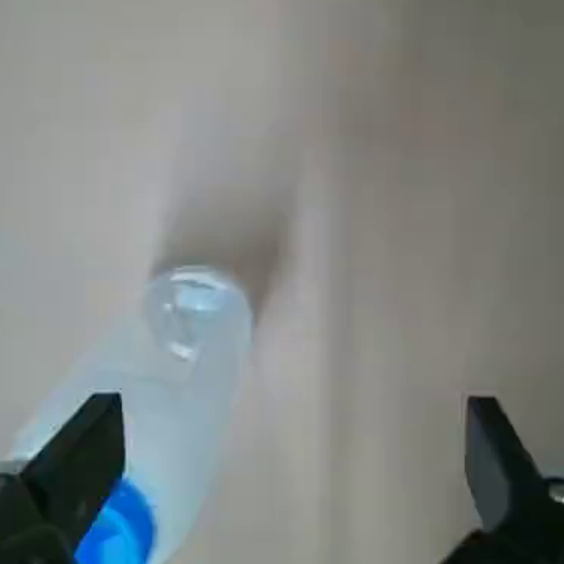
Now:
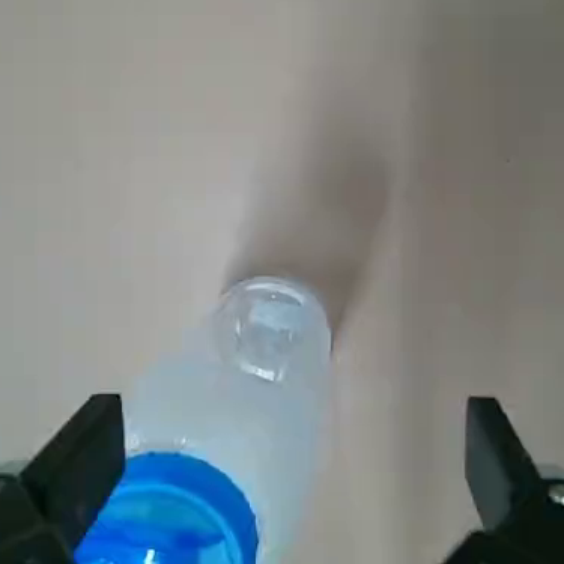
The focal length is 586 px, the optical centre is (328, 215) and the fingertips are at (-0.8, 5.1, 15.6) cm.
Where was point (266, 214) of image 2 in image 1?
[185, 207]
